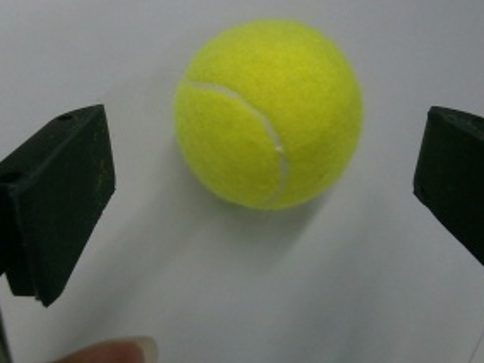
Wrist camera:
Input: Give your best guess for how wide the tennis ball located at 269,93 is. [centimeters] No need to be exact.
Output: Around 6 cm across.
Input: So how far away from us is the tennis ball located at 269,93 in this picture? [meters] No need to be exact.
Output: Looks like 0.11 m.
